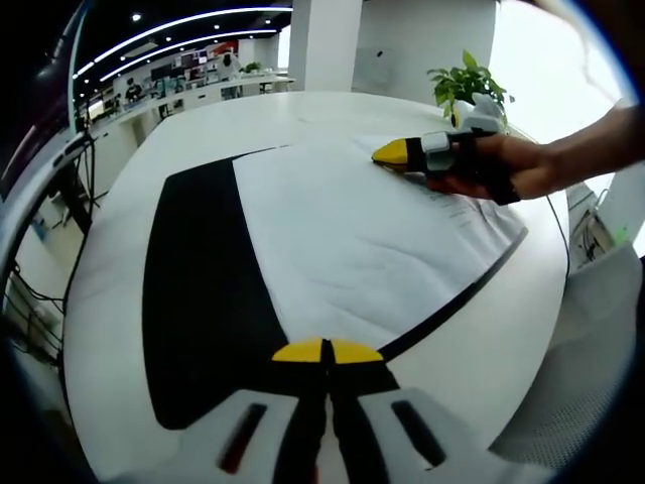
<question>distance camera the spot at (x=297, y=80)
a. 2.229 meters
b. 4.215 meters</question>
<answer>a.</answer>
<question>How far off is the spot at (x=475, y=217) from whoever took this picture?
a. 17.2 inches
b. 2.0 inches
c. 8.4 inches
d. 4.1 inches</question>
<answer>c.</answer>
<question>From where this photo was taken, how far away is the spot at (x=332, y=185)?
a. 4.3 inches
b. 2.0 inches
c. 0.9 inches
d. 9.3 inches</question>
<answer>d.</answer>
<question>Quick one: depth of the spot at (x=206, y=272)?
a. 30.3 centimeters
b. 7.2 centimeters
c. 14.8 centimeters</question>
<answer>c.</answer>
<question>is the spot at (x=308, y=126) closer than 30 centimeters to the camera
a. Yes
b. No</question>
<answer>b.</answer>
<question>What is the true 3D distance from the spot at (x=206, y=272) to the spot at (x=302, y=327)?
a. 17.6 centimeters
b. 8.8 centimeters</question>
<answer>b.</answer>
